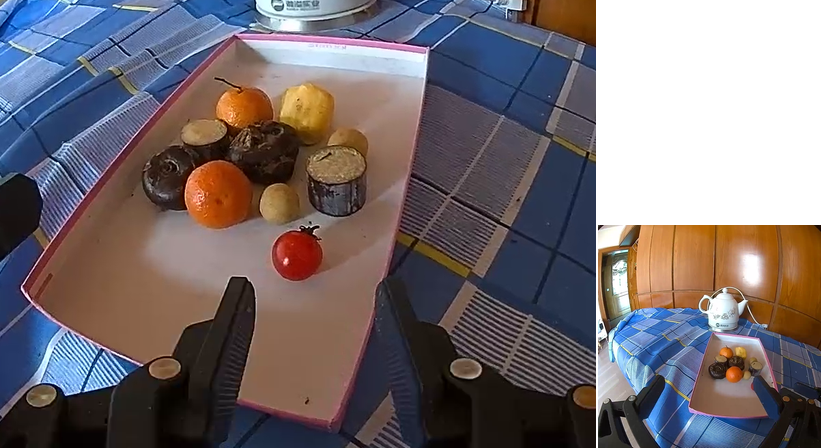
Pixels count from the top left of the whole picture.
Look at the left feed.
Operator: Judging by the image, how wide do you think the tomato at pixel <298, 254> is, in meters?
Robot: about 0.027 m
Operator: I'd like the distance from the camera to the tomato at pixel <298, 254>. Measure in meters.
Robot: about 0.209 m
